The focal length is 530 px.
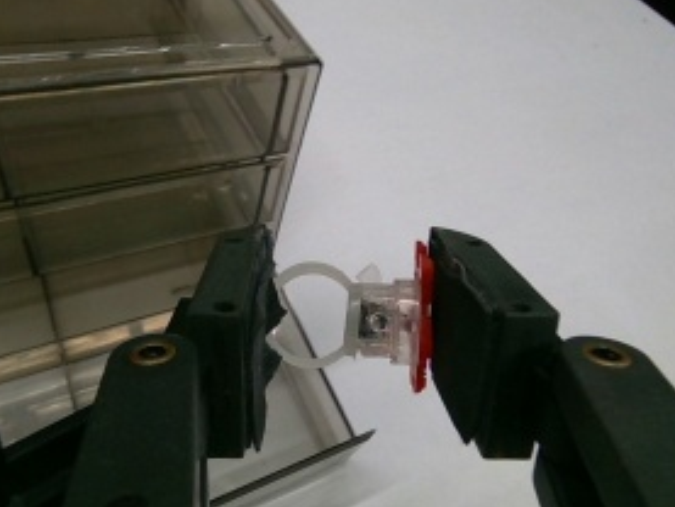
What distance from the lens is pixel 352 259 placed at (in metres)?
0.240

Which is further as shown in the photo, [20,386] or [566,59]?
[566,59]

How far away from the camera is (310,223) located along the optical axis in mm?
247

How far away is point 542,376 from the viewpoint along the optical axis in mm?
78

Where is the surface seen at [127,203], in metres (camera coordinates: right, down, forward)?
(-0.061, -0.014, 0.151)

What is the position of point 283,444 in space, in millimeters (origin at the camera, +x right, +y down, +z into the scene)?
(-19, 66, 181)

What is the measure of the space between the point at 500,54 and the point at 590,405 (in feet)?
1.242

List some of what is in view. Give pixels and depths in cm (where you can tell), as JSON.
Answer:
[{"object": "smoky plastic drawer box", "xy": [40, 135], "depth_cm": 12.0}, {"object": "small clear plastic clip", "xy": [349, 322]}]

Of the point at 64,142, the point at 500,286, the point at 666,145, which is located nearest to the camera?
the point at 500,286

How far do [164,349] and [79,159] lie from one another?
0.262ft

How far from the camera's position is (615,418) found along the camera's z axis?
0.062 metres

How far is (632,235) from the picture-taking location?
305 mm

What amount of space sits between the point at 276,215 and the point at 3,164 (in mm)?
89

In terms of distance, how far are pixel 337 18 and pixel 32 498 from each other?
1.192 ft

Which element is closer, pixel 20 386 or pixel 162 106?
pixel 162 106

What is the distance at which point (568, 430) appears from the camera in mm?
71

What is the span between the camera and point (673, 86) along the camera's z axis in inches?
17.24

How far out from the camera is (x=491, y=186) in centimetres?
29.9
